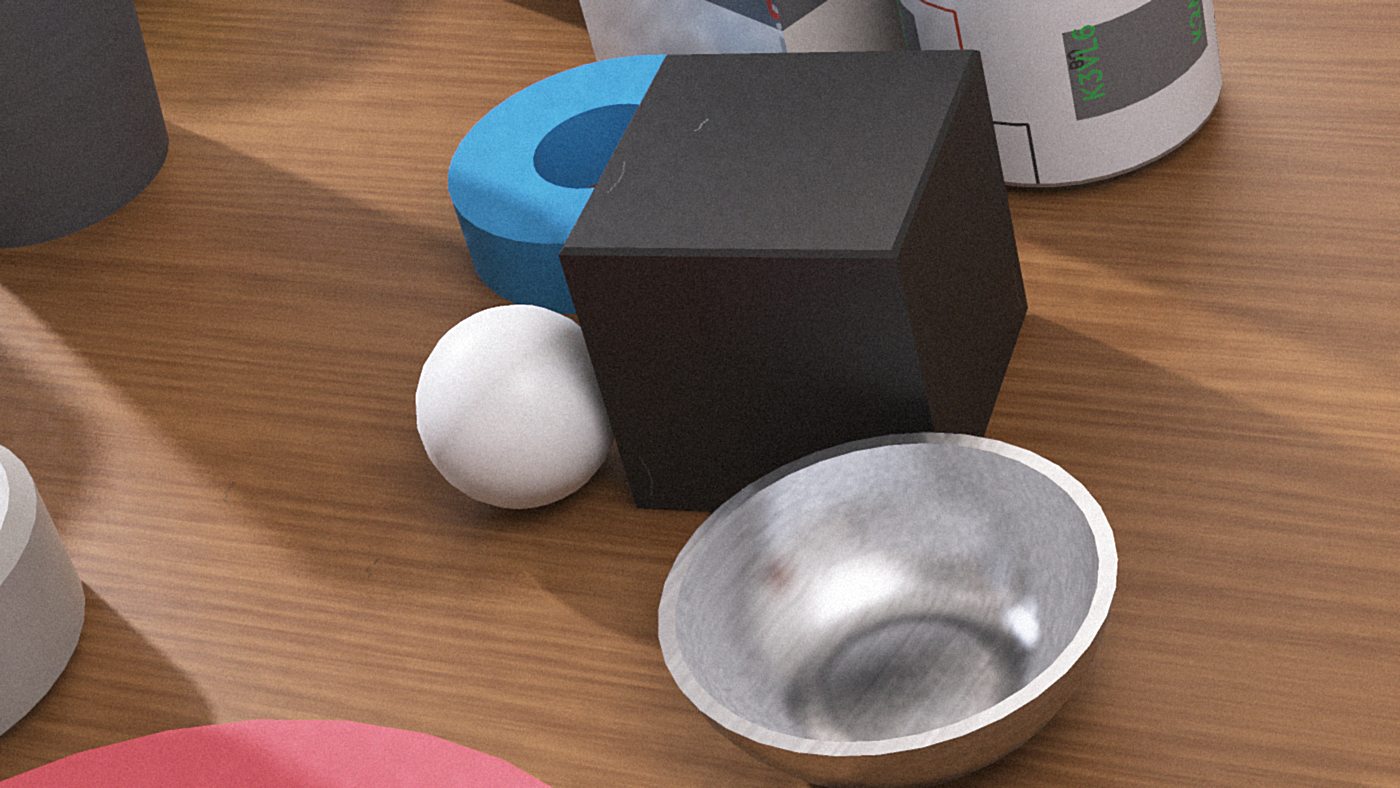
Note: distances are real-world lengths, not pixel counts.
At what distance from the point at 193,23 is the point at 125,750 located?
0.29 m

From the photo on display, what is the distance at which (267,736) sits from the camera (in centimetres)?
51.0

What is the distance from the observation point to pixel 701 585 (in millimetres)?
506

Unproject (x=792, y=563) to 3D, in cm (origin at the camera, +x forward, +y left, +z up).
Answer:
(52.0, -1.7, -3.1)

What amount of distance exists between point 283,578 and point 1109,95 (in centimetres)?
19.5

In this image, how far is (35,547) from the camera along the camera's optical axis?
54.9 cm

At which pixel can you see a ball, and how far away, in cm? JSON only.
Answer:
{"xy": [513, 408], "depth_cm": 54.4}

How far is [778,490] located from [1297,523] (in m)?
0.09

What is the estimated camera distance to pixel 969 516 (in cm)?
51.7

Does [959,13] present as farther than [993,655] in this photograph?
Yes

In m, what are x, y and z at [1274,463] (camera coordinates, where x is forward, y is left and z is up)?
(0.533, -0.106, -0.013)

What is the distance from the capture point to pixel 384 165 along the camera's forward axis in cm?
68.2

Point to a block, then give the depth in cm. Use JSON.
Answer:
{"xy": [795, 264], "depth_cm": 50.8}

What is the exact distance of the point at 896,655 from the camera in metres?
0.51

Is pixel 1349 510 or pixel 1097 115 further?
pixel 1097 115

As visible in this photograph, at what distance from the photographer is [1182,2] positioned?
0.59m

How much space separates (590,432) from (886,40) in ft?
0.47

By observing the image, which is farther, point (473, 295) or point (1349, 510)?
point (473, 295)

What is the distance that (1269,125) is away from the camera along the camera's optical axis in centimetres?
61.6
